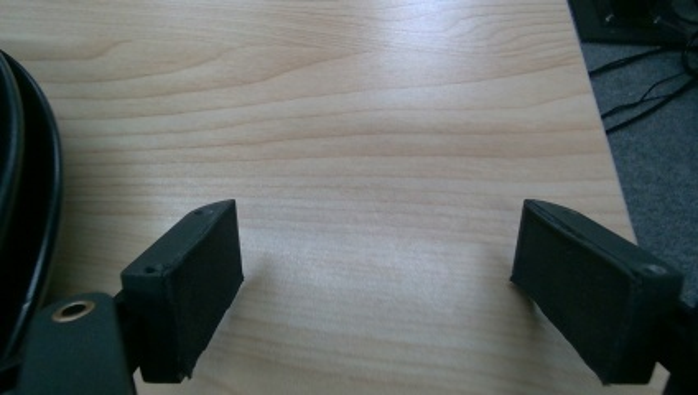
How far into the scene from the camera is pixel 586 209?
11.3cm

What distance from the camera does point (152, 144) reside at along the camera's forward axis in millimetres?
134

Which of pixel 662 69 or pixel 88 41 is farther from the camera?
pixel 662 69

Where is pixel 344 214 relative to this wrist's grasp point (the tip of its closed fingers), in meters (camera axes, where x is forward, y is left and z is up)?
(0.004, 0.010, 0.001)

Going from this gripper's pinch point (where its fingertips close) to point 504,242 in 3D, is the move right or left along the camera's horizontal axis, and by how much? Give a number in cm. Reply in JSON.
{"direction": "right", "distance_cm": 3.9}

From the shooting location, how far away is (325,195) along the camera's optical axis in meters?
0.120

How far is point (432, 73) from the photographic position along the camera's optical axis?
145 millimetres

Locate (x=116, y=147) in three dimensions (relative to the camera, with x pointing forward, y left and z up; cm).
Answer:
(13.4, 8.8, 1.9)

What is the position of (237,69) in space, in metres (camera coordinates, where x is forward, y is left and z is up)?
(0.151, 0.047, 0.054)

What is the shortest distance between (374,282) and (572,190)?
0.237ft

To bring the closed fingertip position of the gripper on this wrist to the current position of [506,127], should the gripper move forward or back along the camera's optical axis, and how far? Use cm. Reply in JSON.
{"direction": "forward", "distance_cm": 1.8}

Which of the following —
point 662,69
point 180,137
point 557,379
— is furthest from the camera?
point 662,69

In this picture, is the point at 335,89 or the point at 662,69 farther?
the point at 662,69

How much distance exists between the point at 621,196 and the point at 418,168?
0.214 feet

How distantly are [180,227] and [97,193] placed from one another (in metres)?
0.072

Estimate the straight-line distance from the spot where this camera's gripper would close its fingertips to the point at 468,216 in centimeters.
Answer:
3.0

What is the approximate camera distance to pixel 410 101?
13.8cm

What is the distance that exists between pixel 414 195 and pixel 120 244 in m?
0.097

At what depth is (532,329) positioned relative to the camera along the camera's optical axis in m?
0.097

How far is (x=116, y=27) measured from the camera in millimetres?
168

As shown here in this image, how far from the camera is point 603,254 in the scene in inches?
2.50

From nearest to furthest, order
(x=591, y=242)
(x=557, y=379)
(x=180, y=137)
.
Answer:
(x=591, y=242), (x=557, y=379), (x=180, y=137)

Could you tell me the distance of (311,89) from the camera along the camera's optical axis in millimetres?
144

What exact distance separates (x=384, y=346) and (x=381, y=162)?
0.060m

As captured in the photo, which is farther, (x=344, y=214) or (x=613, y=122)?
(x=613, y=122)

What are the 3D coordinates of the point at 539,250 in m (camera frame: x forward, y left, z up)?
(0.080, -0.043, -0.012)

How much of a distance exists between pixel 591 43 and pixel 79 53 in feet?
4.706
